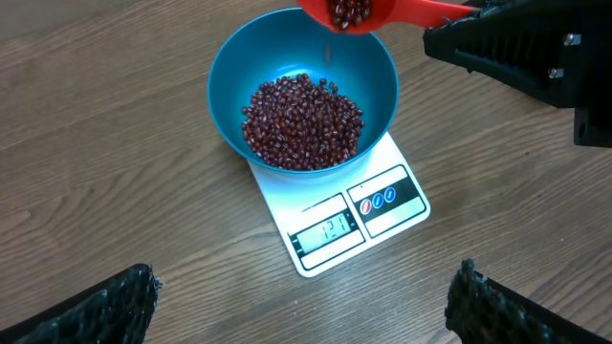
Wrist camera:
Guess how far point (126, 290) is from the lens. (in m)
0.082 meters
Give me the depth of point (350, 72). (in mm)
333 millimeters
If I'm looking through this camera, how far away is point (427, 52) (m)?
0.174 meters
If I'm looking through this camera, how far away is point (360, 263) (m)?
0.321 meters
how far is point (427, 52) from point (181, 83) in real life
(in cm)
32.2 centimeters
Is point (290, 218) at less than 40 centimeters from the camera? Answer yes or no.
yes
